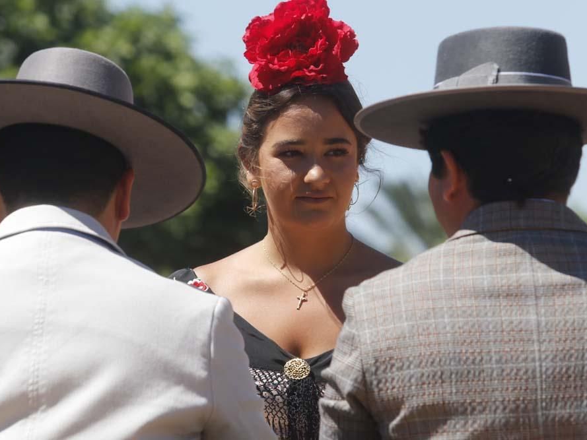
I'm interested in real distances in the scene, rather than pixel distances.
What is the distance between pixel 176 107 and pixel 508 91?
95.3ft

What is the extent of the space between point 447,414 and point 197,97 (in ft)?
98.3

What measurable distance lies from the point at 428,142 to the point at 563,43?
43cm

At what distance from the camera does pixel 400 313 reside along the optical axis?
209 inches

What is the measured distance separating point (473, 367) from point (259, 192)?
13.9 feet

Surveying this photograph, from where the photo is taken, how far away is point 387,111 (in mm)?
6040

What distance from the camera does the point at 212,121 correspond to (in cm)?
3521

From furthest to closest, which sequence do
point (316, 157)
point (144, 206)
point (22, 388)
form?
point (316, 157) > point (144, 206) > point (22, 388)

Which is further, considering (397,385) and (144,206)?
(144,206)

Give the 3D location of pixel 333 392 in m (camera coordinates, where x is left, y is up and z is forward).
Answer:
(-0.10, -0.42, 5.55)

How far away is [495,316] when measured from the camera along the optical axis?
521 centimetres

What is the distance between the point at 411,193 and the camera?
111ft

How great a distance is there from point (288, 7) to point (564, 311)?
398cm

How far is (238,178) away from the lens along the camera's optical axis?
382 inches

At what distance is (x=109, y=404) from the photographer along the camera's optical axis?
4.97m

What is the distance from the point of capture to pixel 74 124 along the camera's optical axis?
5716 mm

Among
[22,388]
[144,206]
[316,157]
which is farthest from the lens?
[316,157]

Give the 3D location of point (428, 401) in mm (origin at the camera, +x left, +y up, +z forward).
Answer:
(-307, -414, 5177)

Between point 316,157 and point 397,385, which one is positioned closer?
point 397,385

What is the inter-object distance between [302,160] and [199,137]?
2560 centimetres

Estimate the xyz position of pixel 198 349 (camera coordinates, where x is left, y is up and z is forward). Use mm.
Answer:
(215, -294, 5136)

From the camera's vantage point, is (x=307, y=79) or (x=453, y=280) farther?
(x=307, y=79)

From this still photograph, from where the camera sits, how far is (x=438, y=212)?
18.8 ft
